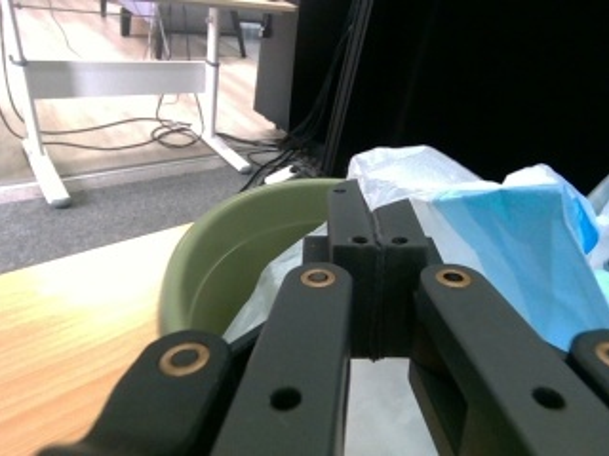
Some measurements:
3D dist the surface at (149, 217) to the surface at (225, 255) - 142.7 centimetres.
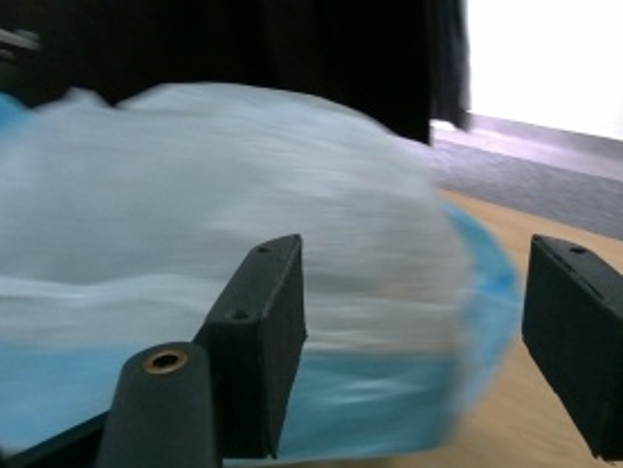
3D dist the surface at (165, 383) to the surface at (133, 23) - 136.6 centimetres.
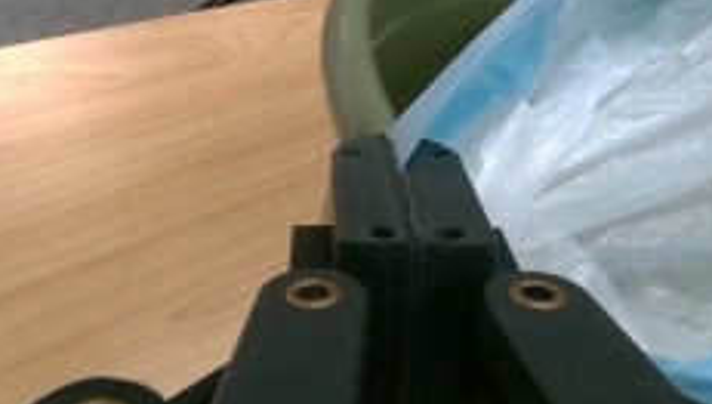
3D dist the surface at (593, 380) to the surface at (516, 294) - 1.5 centimetres.
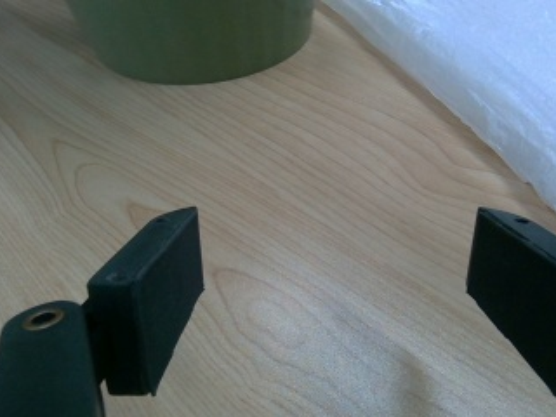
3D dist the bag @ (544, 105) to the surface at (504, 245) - 17.8 centimetres.
